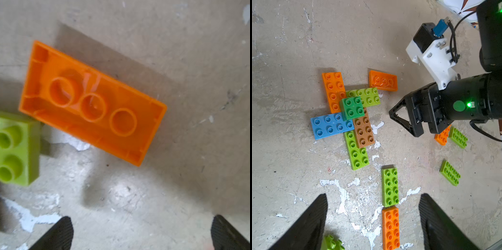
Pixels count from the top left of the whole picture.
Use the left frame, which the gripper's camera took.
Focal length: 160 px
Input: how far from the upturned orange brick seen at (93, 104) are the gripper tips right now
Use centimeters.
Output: 7.0 cm
